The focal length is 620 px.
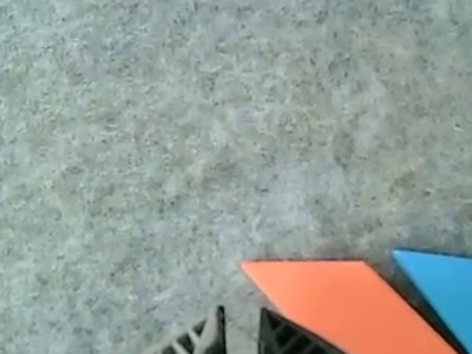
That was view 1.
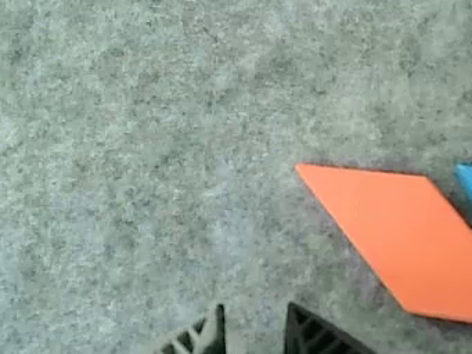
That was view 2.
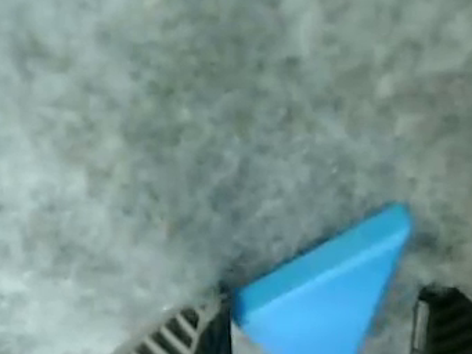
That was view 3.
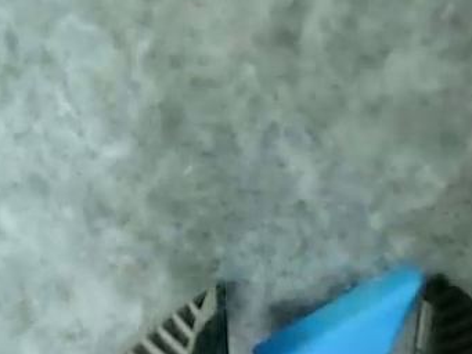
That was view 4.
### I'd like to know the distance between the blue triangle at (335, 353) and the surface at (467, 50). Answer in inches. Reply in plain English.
Measured point to point, the blue triangle at (335, 353) and the surface at (467, 50) are 2.3in apart.

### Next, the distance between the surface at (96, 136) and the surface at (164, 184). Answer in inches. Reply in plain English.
Straight-line distance, the surface at (96, 136) to the surface at (164, 184): 0.5in.

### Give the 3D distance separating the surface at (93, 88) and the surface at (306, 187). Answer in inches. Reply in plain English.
The surface at (93, 88) and the surface at (306, 187) sit about 1.5in from each other.

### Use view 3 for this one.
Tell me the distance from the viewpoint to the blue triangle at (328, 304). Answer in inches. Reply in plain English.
The range from the camera to the blue triangle at (328, 304) is 4.2in.

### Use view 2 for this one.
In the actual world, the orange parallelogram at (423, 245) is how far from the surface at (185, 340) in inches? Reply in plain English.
distance from the orange parallelogram at (423, 245) to the surface at (185, 340) is roughly 2.5in

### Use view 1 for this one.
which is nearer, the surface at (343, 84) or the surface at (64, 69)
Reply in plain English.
From the camera's viewpoint, the closer of the surface at (343, 84) and the surface at (64, 69) is the surface at (343, 84).

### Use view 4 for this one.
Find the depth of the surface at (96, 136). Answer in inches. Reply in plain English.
From where the picture was taken, the surface at (96, 136) is about 4.1in away.

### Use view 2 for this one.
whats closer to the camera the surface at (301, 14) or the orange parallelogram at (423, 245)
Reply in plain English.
Depth-wise, of the surface at (301, 14) and the orange parallelogram at (423, 245), the nearer is the orange parallelogram at (423, 245).

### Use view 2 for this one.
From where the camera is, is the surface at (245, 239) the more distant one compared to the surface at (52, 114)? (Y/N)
N

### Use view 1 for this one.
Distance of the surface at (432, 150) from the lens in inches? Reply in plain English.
The depth of the surface at (432, 150) is 6.7in.

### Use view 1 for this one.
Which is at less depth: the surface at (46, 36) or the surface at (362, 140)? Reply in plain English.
Of the surface at (362, 140) and the surface at (46, 36), the one nearer the lens is the surface at (362, 140).

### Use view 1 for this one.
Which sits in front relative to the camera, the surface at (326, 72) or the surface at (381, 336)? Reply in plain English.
For the surface at (326, 72) versus the surface at (381, 336), closer to the camera is the surface at (381, 336).

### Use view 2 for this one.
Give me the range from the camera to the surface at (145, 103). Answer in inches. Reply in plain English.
The surface at (145, 103) sits 7.3in from the camera.

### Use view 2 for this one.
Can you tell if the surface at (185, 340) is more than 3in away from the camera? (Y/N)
Y

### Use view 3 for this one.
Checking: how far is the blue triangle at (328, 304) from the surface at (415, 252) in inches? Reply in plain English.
Between the blue triangle at (328, 304) and the surface at (415, 252), the distance is 0.7in.

